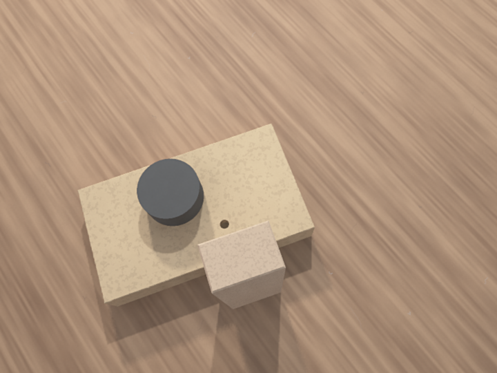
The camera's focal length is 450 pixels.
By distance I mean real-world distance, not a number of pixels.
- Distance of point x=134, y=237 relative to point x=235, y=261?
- 123 millimetres
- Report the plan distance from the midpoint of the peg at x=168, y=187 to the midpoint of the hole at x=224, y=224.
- 41 millimetres
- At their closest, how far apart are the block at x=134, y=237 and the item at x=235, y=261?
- 6 millimetres
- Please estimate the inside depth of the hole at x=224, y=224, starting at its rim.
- 8 millimetres
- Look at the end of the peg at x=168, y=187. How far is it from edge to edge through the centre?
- 42 millimetres
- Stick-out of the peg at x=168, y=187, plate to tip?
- 21 millimetres
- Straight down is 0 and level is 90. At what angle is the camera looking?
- 19°
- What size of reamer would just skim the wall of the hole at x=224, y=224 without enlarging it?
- 7 millimetres
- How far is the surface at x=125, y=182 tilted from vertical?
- 90°
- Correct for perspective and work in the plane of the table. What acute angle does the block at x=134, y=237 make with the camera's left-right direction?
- 20°
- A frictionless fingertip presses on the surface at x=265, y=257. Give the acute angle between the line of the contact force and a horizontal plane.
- 90°
